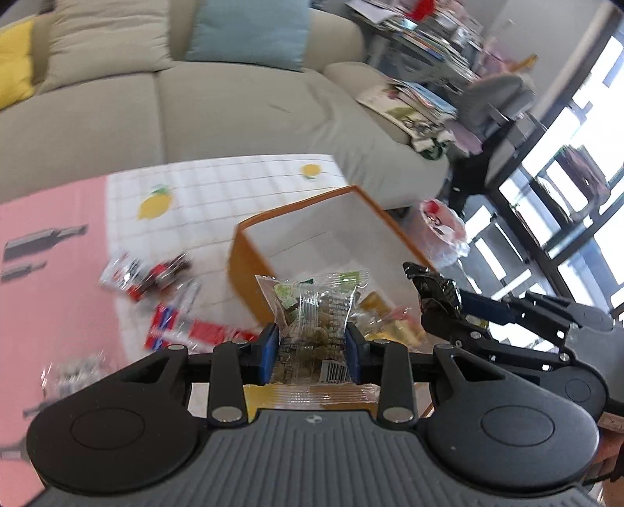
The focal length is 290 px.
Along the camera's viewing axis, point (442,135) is 98 cm out.
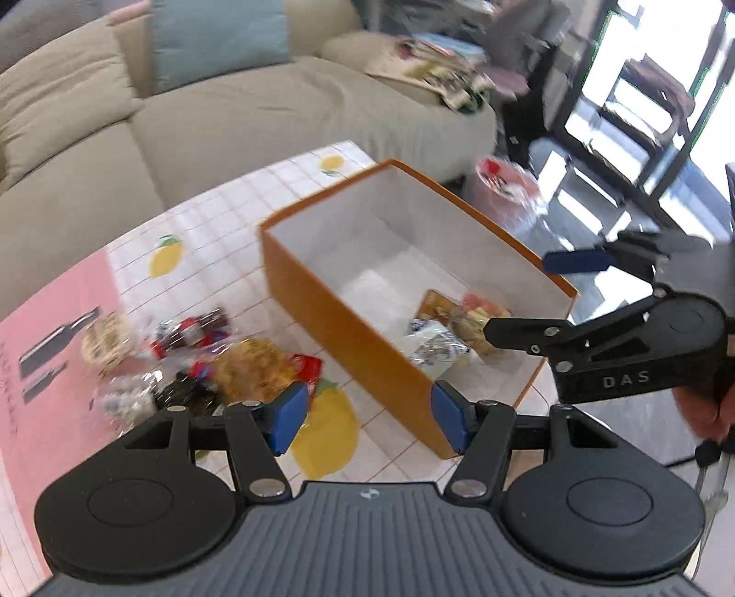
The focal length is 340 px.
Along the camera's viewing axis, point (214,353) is 37 cm out.
